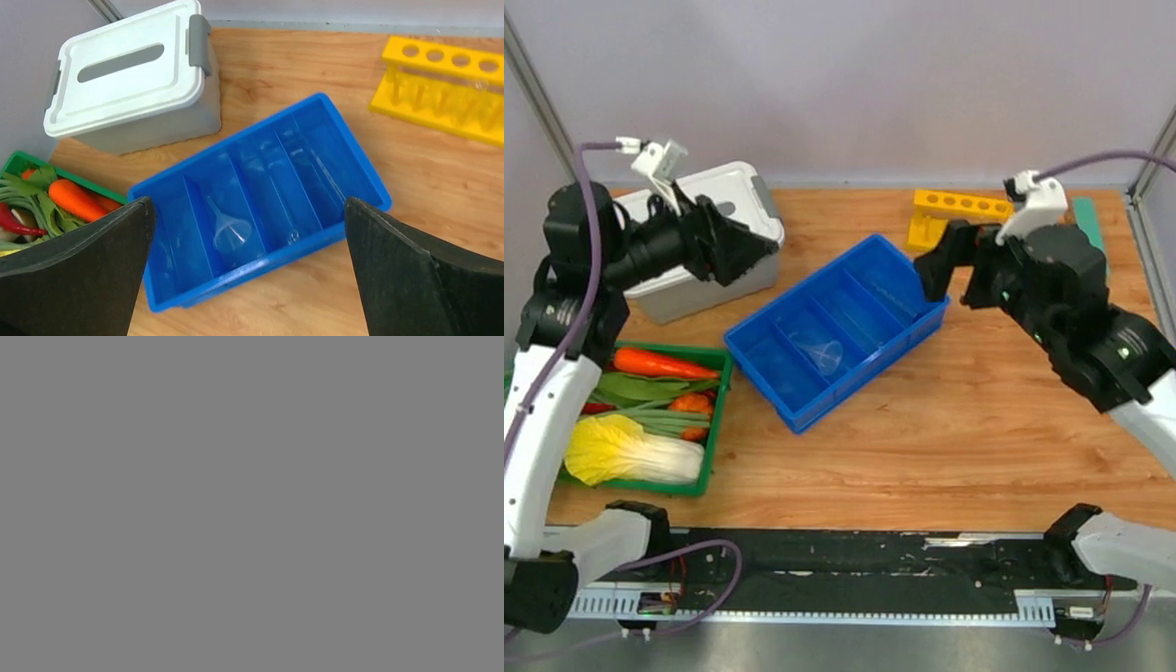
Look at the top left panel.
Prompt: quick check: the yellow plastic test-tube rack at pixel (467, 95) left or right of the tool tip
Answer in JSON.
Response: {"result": "right"}

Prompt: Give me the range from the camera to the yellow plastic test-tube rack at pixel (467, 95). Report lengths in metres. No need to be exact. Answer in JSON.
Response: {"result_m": 0.43}

